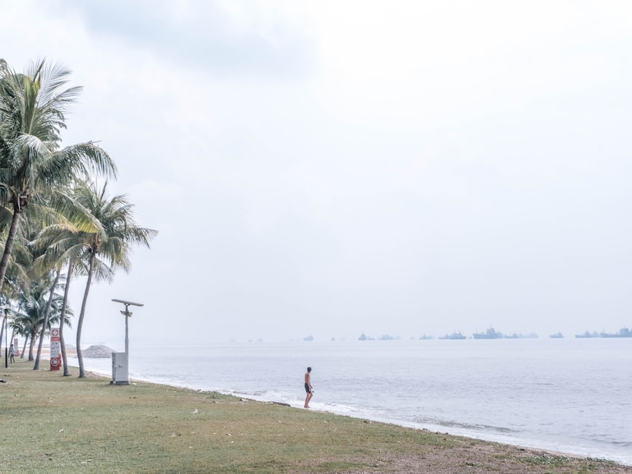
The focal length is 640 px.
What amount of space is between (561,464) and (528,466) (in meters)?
0.71

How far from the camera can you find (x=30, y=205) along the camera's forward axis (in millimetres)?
18154

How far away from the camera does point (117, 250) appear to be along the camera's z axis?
29995 mm

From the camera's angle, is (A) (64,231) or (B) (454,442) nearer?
(B) (454,442)

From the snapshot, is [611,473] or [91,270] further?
[91,270]

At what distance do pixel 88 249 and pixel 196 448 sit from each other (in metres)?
22.6

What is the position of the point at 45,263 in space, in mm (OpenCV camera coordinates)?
(-12646, 1257, 29706)

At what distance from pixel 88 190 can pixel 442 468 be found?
2371 centimetres

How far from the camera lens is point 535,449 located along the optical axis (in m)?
13.4

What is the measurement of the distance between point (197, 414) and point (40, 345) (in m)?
27.9

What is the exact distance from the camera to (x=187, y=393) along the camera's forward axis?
22.9 metres

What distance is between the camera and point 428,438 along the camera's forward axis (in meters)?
12.9

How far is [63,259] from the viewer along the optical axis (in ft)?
94.9

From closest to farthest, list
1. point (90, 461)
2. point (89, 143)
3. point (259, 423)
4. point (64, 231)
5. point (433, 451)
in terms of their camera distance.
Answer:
point (90, 461)
point (433, 451)
point (259, 423)
point (89, 143)
point (64, 231)

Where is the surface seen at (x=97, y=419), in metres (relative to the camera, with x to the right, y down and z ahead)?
(-4.83, 4.04, 14.07)

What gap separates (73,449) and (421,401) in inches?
984

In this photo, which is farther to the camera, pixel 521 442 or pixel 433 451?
pixel 521 442

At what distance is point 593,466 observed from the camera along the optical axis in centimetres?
1037

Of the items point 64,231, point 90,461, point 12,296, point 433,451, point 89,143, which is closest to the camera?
point 90,461

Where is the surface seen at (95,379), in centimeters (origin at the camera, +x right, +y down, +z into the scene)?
(-1018, 660, 2938)

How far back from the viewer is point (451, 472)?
926cm

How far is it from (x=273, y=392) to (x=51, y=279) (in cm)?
2453

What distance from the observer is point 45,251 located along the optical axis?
32.0 m
